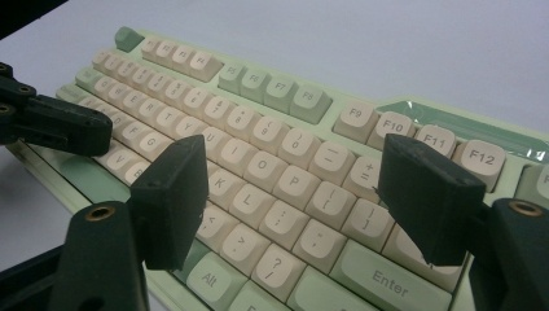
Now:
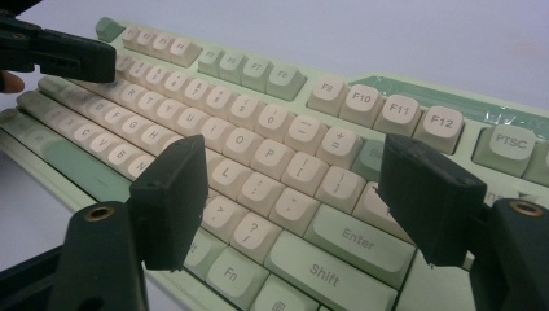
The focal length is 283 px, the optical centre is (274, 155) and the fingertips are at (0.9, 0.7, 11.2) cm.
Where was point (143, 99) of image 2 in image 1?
[161, 114]
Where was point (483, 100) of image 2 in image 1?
[525, 133]
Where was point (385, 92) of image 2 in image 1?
[416, 120]
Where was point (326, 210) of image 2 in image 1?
[354, 247]
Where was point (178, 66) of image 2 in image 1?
[197, 81]
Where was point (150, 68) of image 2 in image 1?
[170, 82]
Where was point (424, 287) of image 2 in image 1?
out of view
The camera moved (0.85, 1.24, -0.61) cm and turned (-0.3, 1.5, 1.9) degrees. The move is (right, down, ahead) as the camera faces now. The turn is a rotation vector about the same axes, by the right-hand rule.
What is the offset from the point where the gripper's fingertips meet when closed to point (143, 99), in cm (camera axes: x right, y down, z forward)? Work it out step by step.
In image 1: (161, 114)
Lens distortion: small
Without the rotation = (161, 114) rotated by (0.3, -1.5, -1.9) degrees = (151, 116)
Parallax in y = 116 - 99 = 17 px
Pixels from centre = 116 - 155 = -39 px
Depth = (focal length × move down - pixels from centre × move ahead) / parallax = (283 × 1.24 - (-39) × (-0.61)) / 17 = (350.92 - 23.79) / 17 = 327.13 / 17 = 19.2 cm
Right of the camera = (x - centre x) × depth / focal length = (143 - 274) × 19.2 / 283 = -8.9 cm
Down from the camera = (y - centre y) × depth / focal length = (99 - 155) × 19.2 / 283 = -3.8 cm
From the fingertips = (right, down, depth) - fingertips = (-8.9, -3.8, 19.2) - (0.9, 0.7, 11.2) = (-9.8, -4.5, 8.0) cm
Between the fingers? no
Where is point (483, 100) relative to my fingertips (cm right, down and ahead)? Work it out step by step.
In image 1: (525, 133)
Lens distortion: small
Without the rotation = (525, 133) rotated by (0.3, -1.5, -1.9) degrees = (511, 124)
Parallax in x = 511 - 483 = 28 px
Pixels from centre = 511 - 274 = 237 px
Depth = (focal length × move right - pixels from centre × move ahead) / parallax = (283 × 0.85 - 237 × (-0.61)) / 28 = (240.55 - (-144.57)) / 28 = 385.12 / 28 = 13.8 cm
Right of the camera ≈ 10.4 cm
Down from the camera ≈ -2.7 cm
From the fingertips = (right, down, depth) - fingertips = (10.4, -2.7, 13.8) - (0.9, 0.7, 11.2) = (9.5, -3.4, 2.6) cm
Between the fingers? no
